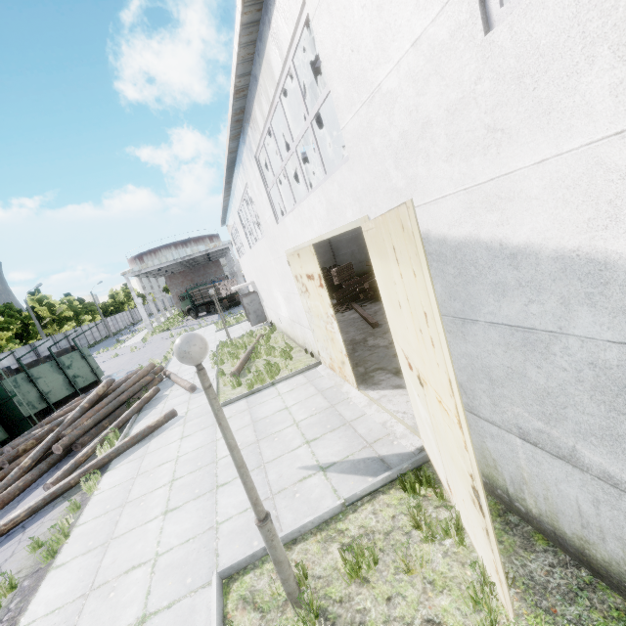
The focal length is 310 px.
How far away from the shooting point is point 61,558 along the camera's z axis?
5738 millimetres

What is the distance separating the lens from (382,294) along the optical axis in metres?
4.63

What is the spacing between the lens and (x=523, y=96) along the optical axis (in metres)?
2.16

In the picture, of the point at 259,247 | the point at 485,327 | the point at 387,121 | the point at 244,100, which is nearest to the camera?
the point at 485,327

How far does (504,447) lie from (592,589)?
52.7 inches

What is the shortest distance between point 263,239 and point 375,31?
32.5ft

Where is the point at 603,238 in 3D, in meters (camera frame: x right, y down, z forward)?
(1.88, -0.49, 2.03)

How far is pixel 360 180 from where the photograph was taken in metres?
4.46

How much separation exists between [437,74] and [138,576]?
747 centimetres

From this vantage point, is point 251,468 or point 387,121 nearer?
point 387,121

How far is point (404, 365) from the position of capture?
466 cm

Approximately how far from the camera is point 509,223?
260cm

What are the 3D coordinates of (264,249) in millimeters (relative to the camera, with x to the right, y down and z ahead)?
(-2076, -2705, 13422)

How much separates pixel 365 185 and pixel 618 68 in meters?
2.89

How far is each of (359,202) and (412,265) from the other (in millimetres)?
2570

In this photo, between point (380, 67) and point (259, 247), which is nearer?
point (380, 67)

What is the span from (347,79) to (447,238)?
242 centimetres

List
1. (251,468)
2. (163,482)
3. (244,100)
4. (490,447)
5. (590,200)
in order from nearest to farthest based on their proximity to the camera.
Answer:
(590,200), (490,447), (251,468), (163,482), (244,100)

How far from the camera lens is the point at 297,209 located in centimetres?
747

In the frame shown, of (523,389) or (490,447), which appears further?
(490,447)

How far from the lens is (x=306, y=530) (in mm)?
4602

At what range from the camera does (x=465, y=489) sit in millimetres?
3104

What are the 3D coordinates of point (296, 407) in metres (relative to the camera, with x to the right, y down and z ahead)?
(-0.44, 2.55, 8.47)
